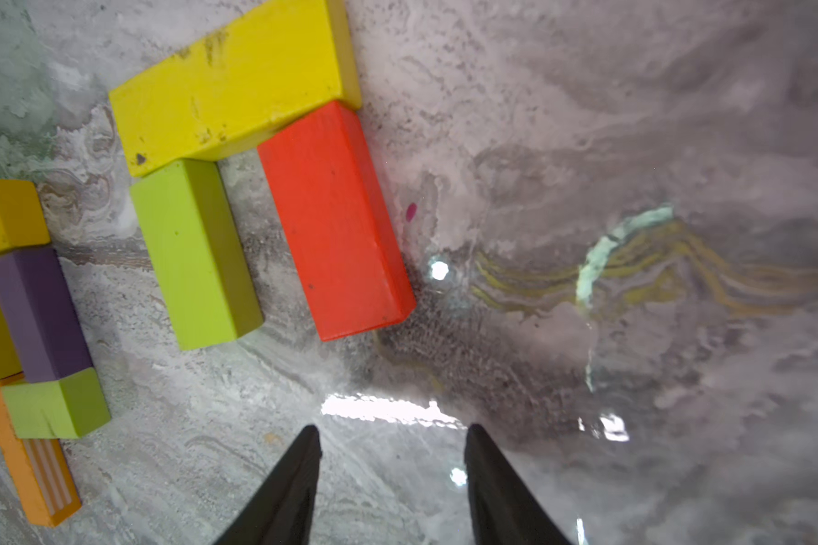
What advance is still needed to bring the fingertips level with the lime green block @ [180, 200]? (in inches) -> 1.6
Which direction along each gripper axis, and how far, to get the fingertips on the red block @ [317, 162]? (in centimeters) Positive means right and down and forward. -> (-2.1, -7.4, 2.7)
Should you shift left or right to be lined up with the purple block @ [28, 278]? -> left
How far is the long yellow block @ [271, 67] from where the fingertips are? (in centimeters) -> 10.9
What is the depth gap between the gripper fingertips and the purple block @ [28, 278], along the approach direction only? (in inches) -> 2.6
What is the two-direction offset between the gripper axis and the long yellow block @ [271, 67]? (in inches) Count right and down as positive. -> (-1.3, -3.8)
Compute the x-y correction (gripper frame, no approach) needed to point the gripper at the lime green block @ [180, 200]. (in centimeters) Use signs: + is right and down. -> (-7.2, -6.0)
